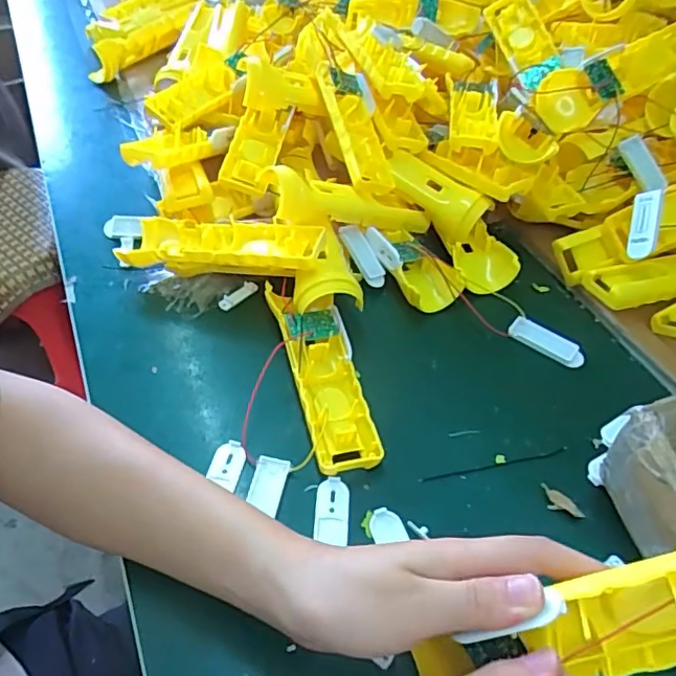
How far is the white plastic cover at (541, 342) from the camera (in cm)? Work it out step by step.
Edge pixels: (511, 323), (584, 362)
Real span ≈ 6.5 cm
Apparent span = √((584 − 511)² + (362 − 323)²) = 83 px
Focal length ≈ 590 px
Depth = focal length × real span / apparent span = 590 × 6.5 / 83 = 46.2 cm
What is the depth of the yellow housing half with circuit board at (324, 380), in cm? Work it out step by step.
Edge pixels: (268, 283), (330, 476)
Real span ≈ 14.4 cm
Apparent span = √((330 − 268)² + (476 − 283)²) = 203 px
Depth = focal length × real span / apparent span = 590 × 14.4 / 203 = 41.9 cm
